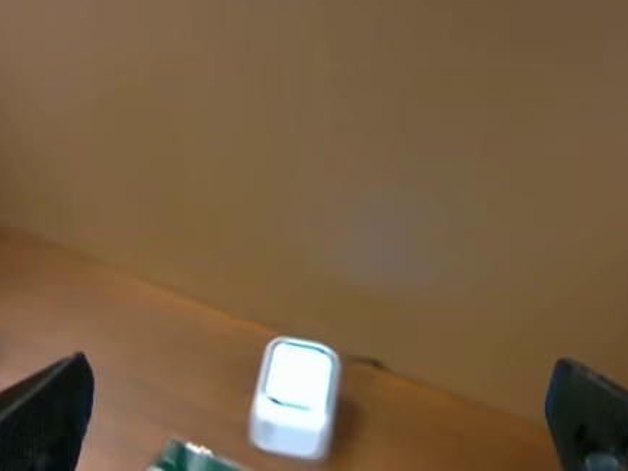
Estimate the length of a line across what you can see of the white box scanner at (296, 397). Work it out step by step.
True size ≈ 9.7 cm
Edge pixels: (256, 391), (335, 404)
Size in the image = √((335 - 256)² + (404 - 391)²) = 80 px
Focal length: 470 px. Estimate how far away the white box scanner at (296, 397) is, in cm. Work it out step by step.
Distance = focal length × true size / size in the image = 470 × 9.7 / 80 = 57.0 cm
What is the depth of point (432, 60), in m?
0.470
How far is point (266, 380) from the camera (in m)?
0.583
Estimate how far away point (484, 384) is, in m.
0.651
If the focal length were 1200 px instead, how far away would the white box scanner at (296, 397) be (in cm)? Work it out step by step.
Distance = focal length × true size / size in the image = 1200 × 9.7 / 80 = 145.5 cm
